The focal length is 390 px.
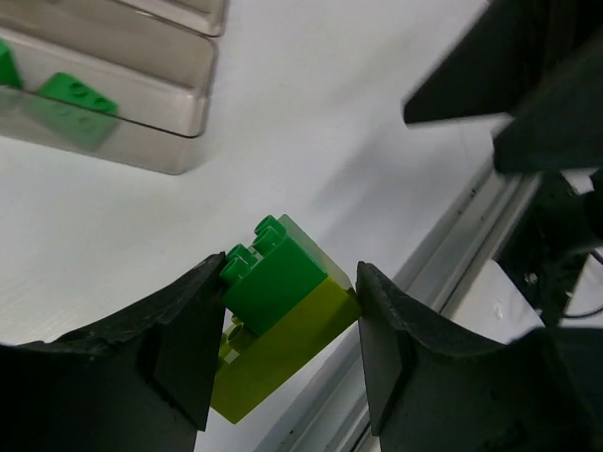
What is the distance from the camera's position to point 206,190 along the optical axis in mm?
289

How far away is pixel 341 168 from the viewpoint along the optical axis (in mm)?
353

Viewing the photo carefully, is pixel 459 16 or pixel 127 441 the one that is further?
pixel 459 16

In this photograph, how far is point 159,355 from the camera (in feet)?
0.266

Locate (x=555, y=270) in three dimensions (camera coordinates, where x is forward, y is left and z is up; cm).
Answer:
(43.6, -29.1, -5.0)

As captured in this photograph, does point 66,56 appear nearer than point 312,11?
Yes

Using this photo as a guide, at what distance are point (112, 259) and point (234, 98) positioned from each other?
162mm

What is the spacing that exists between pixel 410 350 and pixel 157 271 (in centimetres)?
21.7

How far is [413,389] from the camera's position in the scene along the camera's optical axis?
7.0cm

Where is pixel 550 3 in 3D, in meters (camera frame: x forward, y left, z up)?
(0.165, -0.108, 0.096)

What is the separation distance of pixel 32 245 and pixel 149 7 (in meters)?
0.209

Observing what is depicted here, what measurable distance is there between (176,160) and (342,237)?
14.8 cm

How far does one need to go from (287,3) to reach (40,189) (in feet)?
0.941

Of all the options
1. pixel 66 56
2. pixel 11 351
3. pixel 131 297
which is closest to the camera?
pixel 11 351

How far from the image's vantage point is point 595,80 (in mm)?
89

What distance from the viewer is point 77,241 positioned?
241 mm

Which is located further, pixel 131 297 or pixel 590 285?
pixel 590 285

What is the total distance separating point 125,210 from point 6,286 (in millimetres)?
78

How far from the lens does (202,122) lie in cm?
24.1

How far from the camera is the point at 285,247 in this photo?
0.124 m

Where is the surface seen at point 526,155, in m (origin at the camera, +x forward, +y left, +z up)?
(0.097, -0.057, 0.018)

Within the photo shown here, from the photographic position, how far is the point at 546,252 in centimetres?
43.4

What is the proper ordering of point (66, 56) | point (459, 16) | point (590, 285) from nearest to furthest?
point (66, 56)
point (590, 285)
point (459, 16)
